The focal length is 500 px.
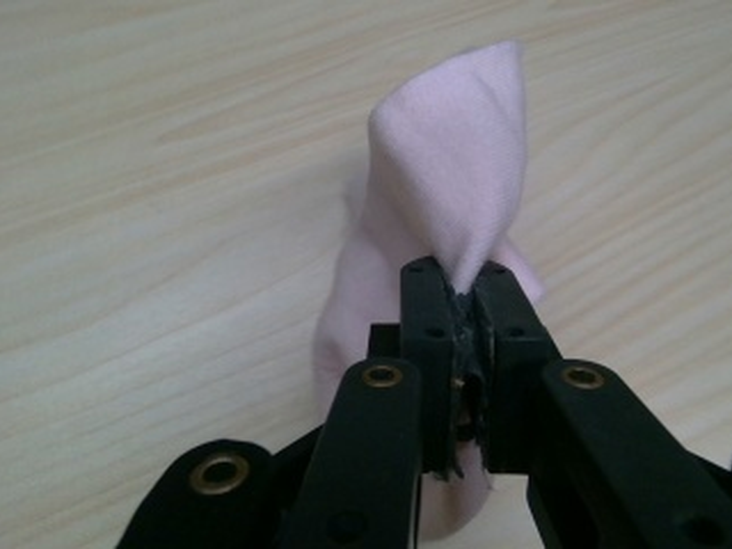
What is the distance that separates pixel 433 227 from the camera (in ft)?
0.38

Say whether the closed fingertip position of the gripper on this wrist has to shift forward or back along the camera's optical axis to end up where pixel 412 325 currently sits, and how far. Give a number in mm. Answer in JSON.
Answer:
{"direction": "back", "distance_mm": 27}

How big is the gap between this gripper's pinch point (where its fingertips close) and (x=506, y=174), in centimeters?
3.3

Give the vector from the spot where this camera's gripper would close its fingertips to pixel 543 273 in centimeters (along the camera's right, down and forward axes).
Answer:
(4.4, -0.8, 6.2)

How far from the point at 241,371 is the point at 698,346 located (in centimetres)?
15.7

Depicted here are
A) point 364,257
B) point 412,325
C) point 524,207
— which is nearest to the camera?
point 412,325

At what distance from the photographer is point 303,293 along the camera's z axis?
0.17 m

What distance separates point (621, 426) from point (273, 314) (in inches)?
4.83

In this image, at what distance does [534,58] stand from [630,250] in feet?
0.32

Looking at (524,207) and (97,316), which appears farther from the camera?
(524,207)

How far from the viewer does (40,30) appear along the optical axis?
0.673ft

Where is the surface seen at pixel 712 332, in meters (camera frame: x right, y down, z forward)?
(0.125, 0.021, 0.168)

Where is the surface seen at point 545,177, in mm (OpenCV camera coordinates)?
(71, -38, 190)

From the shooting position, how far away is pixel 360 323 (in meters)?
0.15

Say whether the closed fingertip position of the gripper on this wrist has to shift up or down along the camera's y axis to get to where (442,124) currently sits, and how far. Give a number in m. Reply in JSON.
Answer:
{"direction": "up", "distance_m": 0.042}

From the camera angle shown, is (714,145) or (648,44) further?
(648,44)

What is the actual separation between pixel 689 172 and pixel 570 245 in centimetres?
6.8

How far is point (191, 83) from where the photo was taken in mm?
199

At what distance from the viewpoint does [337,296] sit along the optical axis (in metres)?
0.16

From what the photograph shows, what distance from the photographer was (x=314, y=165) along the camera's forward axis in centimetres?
18.8

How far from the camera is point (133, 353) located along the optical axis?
16.0 centimetres

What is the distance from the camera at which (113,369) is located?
0.16m

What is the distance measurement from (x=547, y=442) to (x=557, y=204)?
13.5 cm

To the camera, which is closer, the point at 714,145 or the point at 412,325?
the point at 412,325

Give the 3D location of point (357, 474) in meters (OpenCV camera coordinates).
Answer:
(-0.001, 0.022, 0.056)

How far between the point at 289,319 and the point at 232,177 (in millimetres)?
58

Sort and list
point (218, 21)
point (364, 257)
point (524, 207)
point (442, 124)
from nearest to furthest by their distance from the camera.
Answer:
1. point (442, 124)
2. point (364, 257)
3. point (524, 207)
4. point (218, 21)
